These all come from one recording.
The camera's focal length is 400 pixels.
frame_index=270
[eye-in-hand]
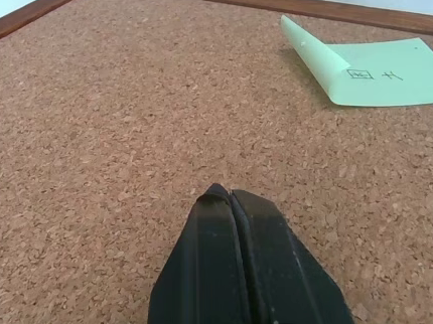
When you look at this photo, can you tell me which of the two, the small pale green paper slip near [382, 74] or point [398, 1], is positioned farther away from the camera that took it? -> point [398, 1]
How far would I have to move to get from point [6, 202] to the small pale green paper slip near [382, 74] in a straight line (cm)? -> 15.2 cm
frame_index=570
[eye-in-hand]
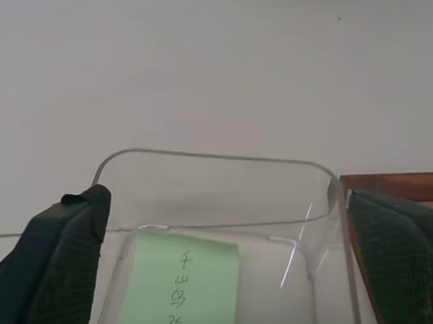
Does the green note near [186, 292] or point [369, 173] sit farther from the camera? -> point [369, 173]
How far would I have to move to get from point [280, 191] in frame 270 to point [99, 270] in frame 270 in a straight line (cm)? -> 5.7 cm
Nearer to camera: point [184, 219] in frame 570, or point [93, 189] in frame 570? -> point [93, 189] in frame 570
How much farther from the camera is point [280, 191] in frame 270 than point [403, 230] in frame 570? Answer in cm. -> 4.5 cm
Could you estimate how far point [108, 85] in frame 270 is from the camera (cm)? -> 17.1 cm
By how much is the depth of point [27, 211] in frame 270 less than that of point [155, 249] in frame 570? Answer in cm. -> 7.9 cm
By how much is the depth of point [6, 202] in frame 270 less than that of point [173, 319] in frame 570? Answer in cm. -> 5.1 cm
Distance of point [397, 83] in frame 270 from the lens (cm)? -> 16.5 cm
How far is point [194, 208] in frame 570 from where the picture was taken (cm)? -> 21.3 cm
